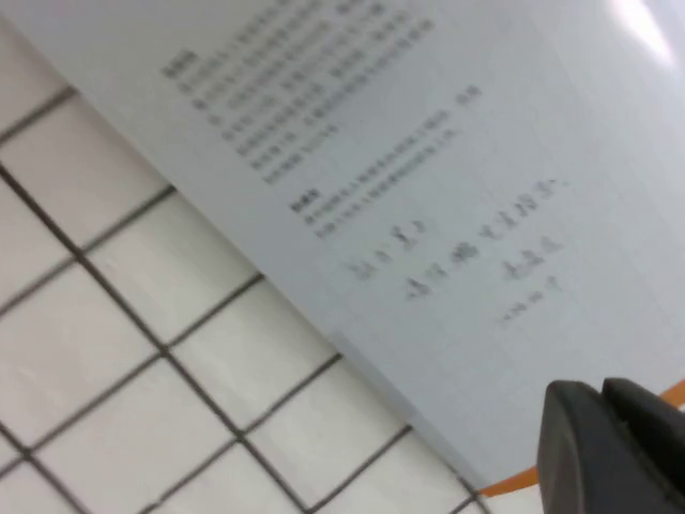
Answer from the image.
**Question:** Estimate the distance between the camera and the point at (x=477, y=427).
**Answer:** 266 mm

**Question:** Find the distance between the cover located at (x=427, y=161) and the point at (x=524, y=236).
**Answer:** 50 mm

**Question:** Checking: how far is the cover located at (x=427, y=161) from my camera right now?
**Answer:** 241 mm

